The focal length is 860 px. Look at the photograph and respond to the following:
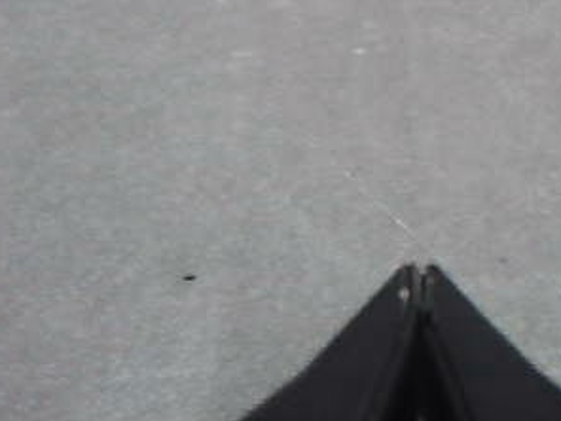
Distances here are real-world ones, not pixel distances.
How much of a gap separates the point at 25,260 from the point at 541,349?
0.546 feet

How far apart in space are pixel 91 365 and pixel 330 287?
0.072 meters

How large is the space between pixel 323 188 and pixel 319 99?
0.057 metres

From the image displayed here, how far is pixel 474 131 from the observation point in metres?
0.330

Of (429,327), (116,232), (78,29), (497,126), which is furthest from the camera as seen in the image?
(78,29)

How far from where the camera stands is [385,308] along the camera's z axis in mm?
115

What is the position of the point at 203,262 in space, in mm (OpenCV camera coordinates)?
(-24, 17, 290)

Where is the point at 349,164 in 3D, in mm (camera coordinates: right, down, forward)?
(25, -17, 322)

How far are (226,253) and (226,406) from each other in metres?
0.059

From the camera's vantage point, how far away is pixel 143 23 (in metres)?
0.413

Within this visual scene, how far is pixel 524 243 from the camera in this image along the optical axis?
11.13 inches

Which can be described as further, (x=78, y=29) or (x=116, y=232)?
(x=78, y=29)

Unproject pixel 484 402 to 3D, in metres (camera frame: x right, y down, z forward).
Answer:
(0.021, 0.020, 0.089)

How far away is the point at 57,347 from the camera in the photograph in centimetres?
27.0

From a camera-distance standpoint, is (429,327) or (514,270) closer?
(429,327)

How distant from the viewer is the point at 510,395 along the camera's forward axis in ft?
0.296

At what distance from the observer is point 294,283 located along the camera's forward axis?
0.917ft

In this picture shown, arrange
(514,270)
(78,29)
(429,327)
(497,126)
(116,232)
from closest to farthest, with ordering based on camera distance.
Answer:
(429,327) → (514,270) → (116,232) → (497,126) → (78,29)

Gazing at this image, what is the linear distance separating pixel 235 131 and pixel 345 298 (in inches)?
3.88

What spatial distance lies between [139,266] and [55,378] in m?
0.045

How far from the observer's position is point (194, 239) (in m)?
0.299

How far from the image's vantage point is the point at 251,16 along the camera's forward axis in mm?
413
